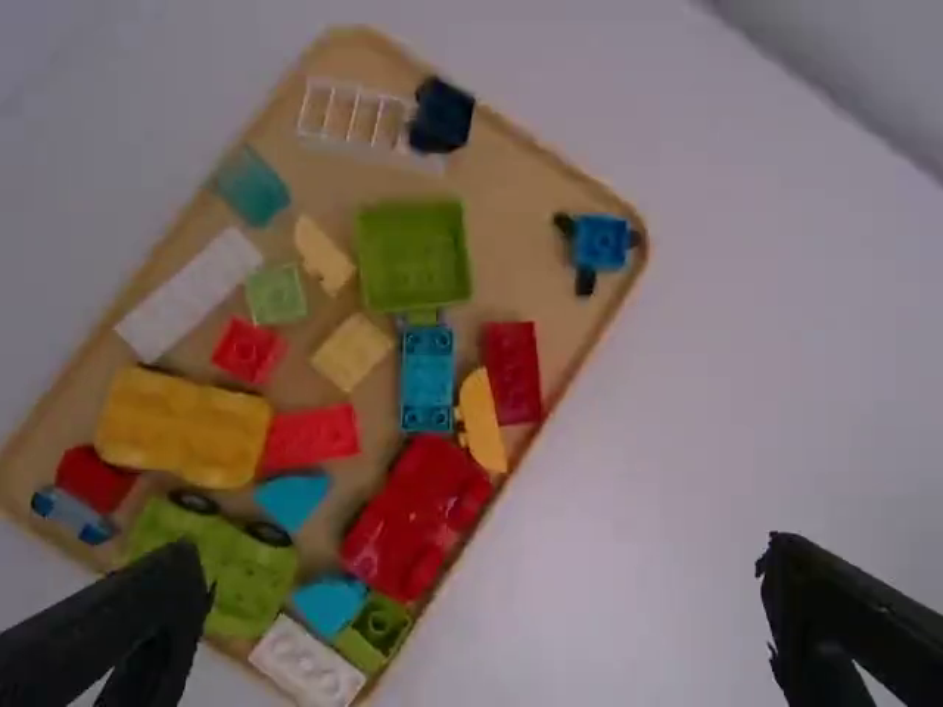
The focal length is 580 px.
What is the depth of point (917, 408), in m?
0.409
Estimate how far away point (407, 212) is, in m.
0.341
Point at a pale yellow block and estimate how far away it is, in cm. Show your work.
Position in the image: (352, 351)
Edges: (327, 379), (375, 325)
Size in pixels = √((375 - 327)² + (379 - 325)²) = 72 px
Actual size ≈ 4.4 cm
Depth = focal length × actual size / size in pixels = 580 × 4.4 / 72 = 35.4 cm
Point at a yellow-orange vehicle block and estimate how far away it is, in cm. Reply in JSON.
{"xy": [180, 427], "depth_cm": 33.6}
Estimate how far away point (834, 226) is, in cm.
41.6
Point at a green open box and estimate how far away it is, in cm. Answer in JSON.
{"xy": [413, 257], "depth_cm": 35.0}
